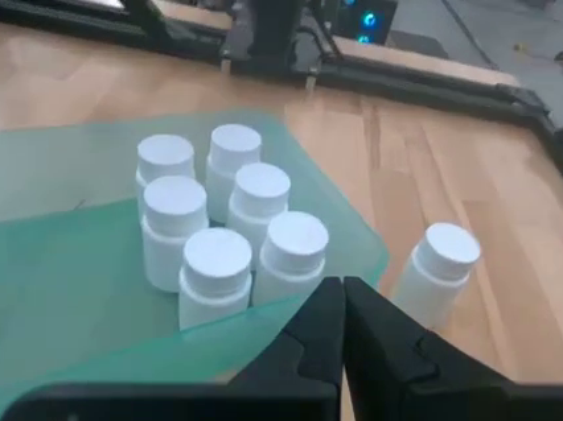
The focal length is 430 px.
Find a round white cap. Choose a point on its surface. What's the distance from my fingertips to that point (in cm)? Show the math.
Where the fingertips would meet: pixel (340, 312), depth ≈ 10.9 cm
Round white cap: pixel (175, 193), depth ≈ 25.5 cm
Ahead = object depth − fingertip depth = 25.5 − 10.9 = 14.6 cm
Right of the fingertips ≈ -8.3 cm
Down from the fingertips ≈ -4.5 cm
Distance = √(ahead² + right² + down²) = √(14.6² + (-8.3)² + (-4.5)²) = 17.4 cm
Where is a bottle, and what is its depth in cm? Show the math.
Pixel: (446, 252)
Edge pixels: (409, 260), (463, 287)
Span in pixels = √((463 − 409)² + (287 − 260)²) = 60 px
Physical span ≈ 3.8 cm
Distance = focal length × physical span / span in pixels = 430 × 3.8 / 60 = 27.2 cm
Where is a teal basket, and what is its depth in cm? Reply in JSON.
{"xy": [23, 308], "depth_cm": 26.1}
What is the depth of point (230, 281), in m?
0.224
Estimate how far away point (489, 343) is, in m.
0.311
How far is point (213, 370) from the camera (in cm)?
24.5
